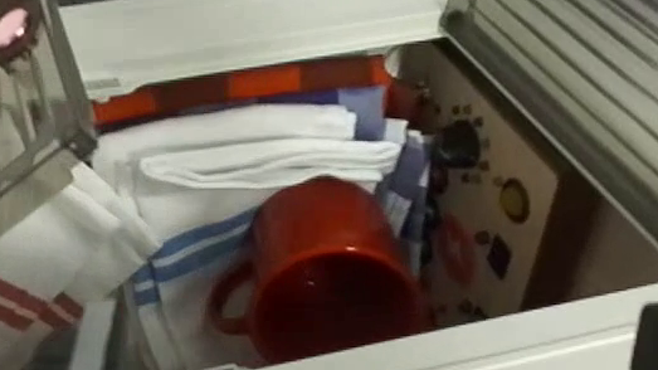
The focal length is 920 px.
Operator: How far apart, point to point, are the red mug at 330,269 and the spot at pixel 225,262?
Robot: Approximately 69 millimeters
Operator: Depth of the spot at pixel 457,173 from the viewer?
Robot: Approximately 508 millimeters
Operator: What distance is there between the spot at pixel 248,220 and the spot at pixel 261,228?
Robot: Approximately 14 millimeters
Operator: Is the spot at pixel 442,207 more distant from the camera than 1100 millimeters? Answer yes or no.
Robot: No
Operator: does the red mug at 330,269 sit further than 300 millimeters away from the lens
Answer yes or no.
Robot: Yes
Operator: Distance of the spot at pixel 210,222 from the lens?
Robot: Approximately 507 millimeters
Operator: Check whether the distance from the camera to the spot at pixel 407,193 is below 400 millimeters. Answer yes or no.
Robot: No
